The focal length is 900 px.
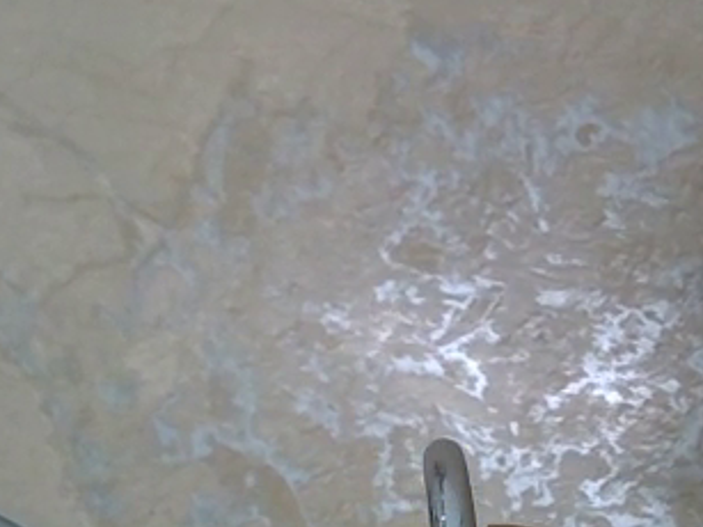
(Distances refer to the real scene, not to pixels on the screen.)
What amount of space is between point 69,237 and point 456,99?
100mm

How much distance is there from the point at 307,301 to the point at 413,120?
0.041 metres

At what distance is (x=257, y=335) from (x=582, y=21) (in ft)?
0.284

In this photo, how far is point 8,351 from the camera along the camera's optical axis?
0.736 ft

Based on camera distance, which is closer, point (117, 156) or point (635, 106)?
point (635, 106)

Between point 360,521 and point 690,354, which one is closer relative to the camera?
point 690,354

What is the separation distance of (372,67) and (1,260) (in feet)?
0.366

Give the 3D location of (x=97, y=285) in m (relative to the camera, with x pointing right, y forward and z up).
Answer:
(-0.054, 0.203, -0.005)

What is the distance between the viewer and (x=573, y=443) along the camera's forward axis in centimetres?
14.4

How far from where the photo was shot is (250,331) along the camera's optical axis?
180 mm

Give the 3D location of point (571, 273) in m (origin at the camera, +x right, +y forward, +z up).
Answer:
(0.035, 0.140, -0.002)

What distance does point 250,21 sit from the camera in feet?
0.552

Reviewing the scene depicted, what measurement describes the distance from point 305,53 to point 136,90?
4.3 cm

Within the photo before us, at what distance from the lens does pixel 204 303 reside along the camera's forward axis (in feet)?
0.610

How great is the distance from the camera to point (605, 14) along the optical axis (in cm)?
13.1

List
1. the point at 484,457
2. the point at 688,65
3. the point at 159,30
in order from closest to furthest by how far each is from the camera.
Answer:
the point at 688,65 → the point at 484,457 → the point at 159,30

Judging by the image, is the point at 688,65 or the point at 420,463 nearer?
the point at 688,65

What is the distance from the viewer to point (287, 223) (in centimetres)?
17.1

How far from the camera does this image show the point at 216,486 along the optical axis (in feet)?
0.631

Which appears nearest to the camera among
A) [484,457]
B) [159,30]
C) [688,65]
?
[688,65]

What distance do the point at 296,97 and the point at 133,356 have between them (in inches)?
2.78

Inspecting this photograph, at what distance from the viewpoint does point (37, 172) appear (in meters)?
0.208

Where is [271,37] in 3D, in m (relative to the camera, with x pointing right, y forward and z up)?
(-0.014, 0.166, 0.041)
